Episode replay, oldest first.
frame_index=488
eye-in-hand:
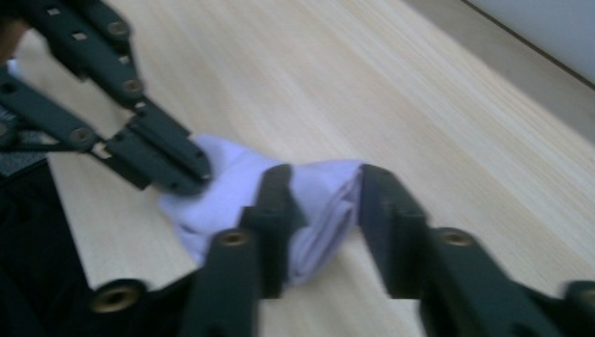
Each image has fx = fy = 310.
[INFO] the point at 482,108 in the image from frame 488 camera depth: 17 cm
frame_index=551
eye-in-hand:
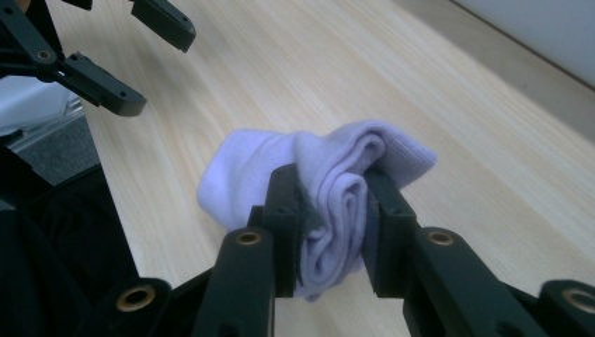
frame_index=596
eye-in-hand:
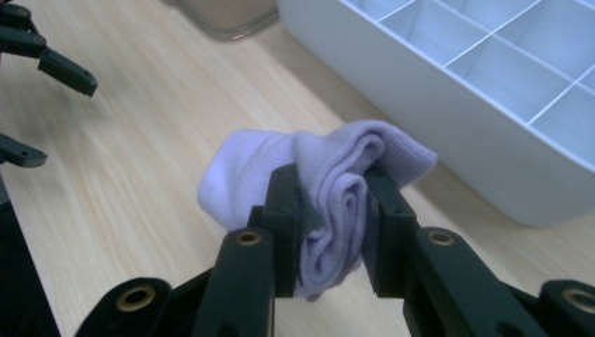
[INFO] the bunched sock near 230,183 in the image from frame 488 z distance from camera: 12 cm
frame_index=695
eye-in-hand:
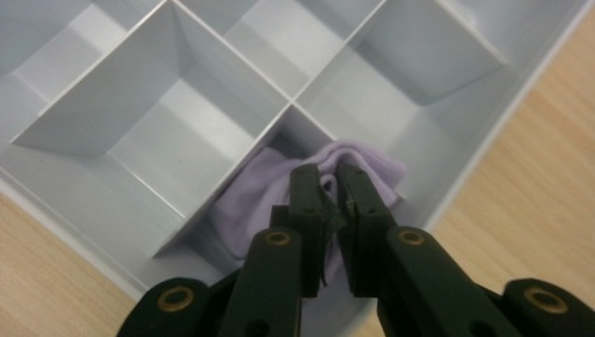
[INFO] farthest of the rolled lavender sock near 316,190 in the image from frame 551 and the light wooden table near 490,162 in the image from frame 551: the light wooden table
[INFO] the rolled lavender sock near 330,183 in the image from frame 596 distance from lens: 9 cm
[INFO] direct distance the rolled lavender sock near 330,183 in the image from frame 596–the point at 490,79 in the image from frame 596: 21 cm
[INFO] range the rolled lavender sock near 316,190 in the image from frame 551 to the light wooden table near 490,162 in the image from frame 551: 13 cm
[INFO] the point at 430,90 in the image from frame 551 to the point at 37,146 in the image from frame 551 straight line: 129 cm
